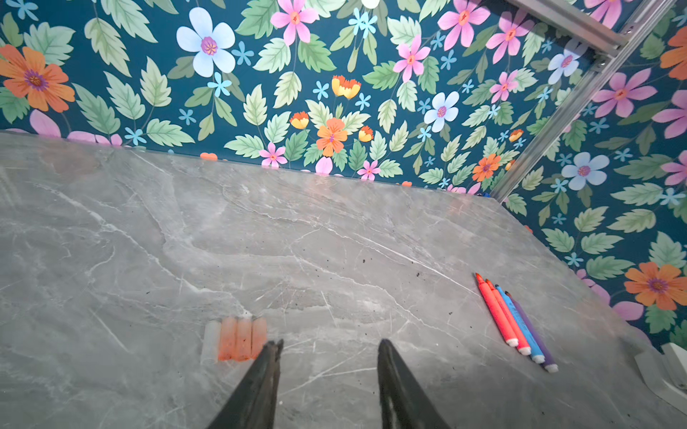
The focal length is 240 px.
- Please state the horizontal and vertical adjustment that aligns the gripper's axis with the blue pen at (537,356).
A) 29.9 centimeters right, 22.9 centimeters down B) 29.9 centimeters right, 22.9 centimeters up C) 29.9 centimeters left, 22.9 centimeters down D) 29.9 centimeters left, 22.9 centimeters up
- A) 29.9 centimeters right, 22.9 centimeters down
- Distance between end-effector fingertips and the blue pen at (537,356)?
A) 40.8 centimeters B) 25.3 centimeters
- A) 40.8 centimeters
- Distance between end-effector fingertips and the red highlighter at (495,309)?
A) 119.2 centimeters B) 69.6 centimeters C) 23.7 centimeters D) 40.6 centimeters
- D) 40.6 centimeters
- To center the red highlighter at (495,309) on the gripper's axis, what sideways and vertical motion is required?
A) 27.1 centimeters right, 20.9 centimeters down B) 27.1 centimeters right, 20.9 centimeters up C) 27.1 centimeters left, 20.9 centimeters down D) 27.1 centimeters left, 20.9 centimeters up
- A) 27.1 centimeters right, 20.9 centimeters down
